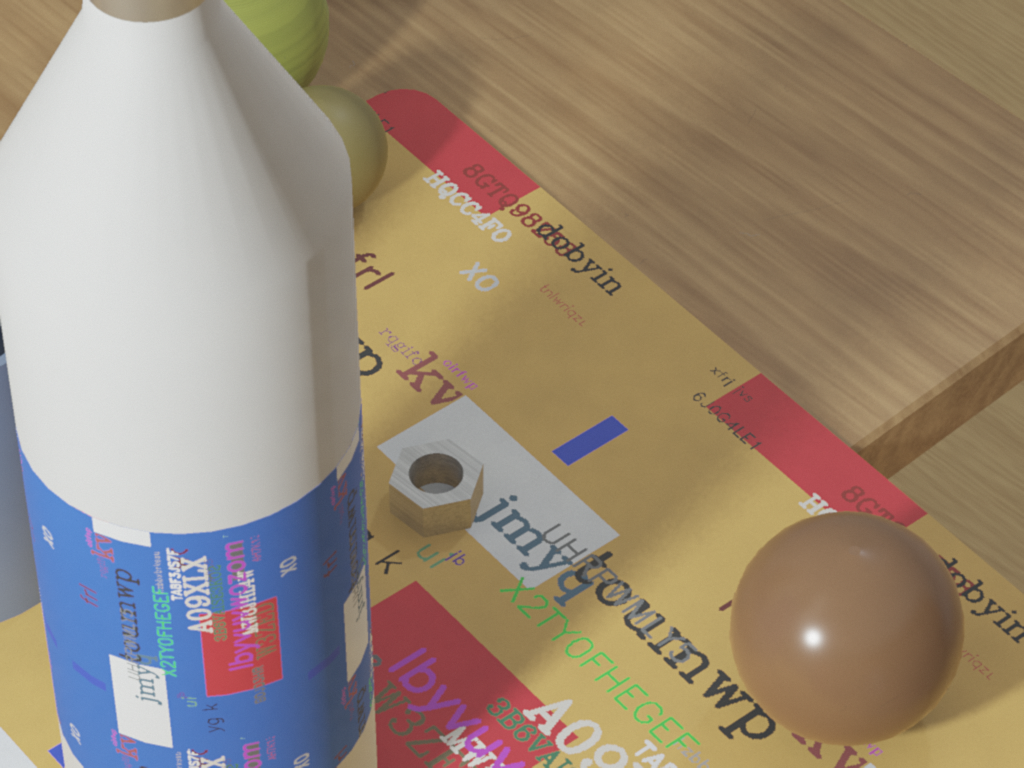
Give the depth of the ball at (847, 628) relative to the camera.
About 1001 mm
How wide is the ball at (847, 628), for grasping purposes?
About 66 mm
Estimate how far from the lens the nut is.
About 1114 mm
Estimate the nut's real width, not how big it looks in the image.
About 28 mm
